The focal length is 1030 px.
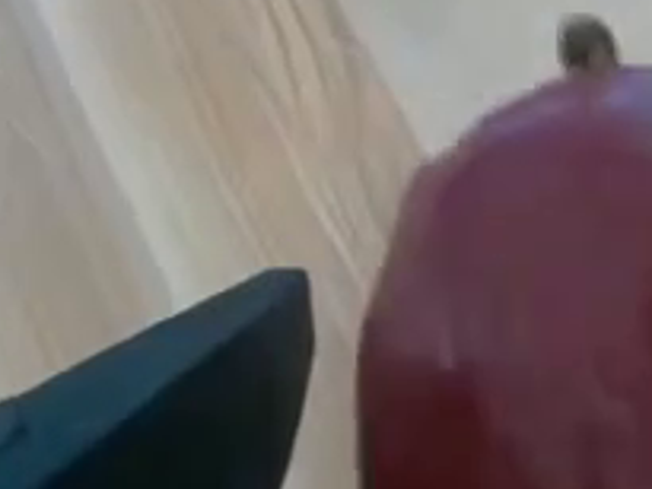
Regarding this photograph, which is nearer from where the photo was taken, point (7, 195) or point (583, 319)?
point (583, 319)

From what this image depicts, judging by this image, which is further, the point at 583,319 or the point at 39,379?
the point at 39,379

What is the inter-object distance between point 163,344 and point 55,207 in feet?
0.30

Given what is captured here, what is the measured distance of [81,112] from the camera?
0.18m

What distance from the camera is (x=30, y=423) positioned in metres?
0.08

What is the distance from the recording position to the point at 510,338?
9.4 centimetres

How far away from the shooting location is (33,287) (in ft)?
0.57

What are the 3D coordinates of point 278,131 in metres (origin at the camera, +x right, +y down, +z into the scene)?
(-0.006, -0.017, 0.162)

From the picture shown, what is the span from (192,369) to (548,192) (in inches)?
1.43

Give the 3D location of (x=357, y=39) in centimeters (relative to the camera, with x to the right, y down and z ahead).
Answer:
(0.5, -3.1, 16.0)

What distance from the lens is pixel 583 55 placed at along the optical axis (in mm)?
143

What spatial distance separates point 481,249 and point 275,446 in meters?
0.03

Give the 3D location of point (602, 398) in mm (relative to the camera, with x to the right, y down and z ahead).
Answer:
(24, 14, 89)

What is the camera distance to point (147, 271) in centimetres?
16.7

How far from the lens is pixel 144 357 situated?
89 millimetres

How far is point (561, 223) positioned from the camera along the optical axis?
0.10m

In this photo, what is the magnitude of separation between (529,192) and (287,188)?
66 millimetres

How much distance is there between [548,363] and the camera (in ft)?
0.30
